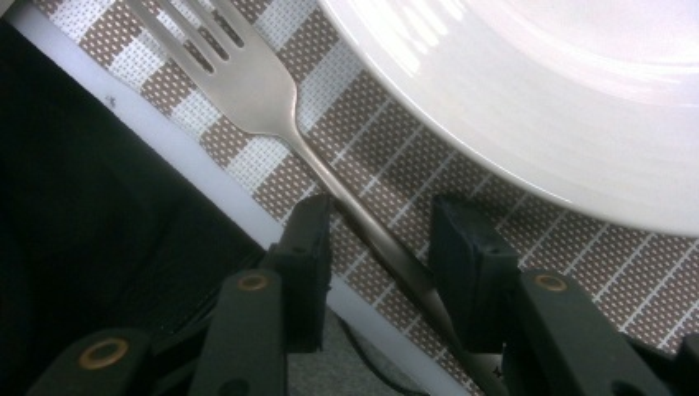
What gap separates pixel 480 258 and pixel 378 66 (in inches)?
1.70

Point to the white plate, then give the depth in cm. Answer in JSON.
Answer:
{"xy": [559, 99], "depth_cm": 8.6}

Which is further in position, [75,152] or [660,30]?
[75,152]

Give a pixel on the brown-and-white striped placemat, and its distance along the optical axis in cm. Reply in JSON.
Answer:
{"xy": [388, 165], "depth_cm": 10.8}

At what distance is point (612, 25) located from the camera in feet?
0.34

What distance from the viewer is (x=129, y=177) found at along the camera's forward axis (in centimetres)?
21.0

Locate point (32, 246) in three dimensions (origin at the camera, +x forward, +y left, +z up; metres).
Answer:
(0.185, 0.164, -0.025)

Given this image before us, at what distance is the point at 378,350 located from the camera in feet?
0.37

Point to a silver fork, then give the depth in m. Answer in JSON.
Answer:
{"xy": [254, 91], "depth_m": 0.105}

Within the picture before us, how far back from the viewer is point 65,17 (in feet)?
0.34

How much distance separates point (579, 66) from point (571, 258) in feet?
0.18

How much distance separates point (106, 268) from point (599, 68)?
25.9cm

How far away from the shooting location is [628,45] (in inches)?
4.07

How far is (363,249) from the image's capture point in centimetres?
10.8

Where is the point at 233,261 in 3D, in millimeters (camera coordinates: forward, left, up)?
(251, 81, -45)

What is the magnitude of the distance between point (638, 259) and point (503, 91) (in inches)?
2.96

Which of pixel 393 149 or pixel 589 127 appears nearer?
pixel 589 127

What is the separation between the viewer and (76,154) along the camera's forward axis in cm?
18.8

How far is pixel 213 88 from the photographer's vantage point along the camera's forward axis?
105 millimetres

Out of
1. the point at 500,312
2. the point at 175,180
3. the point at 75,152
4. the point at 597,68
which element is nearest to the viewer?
the point at 500,312
